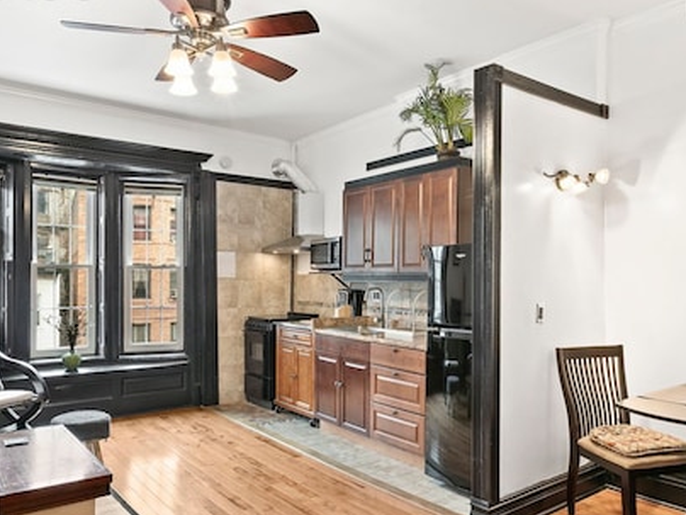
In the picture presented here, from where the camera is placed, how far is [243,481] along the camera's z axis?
3.63 metres

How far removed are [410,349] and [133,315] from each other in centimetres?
328

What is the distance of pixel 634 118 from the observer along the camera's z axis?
3656mm

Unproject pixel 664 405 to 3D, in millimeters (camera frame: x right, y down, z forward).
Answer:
(1544, 714, 2636)

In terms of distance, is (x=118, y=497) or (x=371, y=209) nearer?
(x=118, y=497)

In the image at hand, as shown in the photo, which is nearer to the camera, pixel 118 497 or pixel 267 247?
pixel 118 497

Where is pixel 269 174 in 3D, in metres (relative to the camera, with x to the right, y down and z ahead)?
(-0.88, -0.97, 6.63)

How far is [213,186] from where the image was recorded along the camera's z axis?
6090 mm

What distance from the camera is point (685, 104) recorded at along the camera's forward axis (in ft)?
11.2

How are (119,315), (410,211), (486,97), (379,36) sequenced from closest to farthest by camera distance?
(486,97)
(379,36)
(410,211)
(119,315)

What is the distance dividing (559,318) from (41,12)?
3759 millimetres

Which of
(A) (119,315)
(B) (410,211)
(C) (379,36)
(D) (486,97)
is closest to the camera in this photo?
(D) (486,97)

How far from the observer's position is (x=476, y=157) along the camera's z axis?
3073mm

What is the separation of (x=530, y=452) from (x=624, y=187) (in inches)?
72.0

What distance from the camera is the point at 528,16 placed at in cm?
369

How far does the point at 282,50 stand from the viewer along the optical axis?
4189 mm

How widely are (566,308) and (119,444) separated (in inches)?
142

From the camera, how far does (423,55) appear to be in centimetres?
428

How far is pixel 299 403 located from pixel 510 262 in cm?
294

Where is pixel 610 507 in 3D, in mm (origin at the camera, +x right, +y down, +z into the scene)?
(1632, 1528, 3308)

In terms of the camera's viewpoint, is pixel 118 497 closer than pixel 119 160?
Yes

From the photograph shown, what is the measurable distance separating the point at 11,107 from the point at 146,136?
3.99 ft

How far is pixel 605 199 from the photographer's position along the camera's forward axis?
12.4 feet
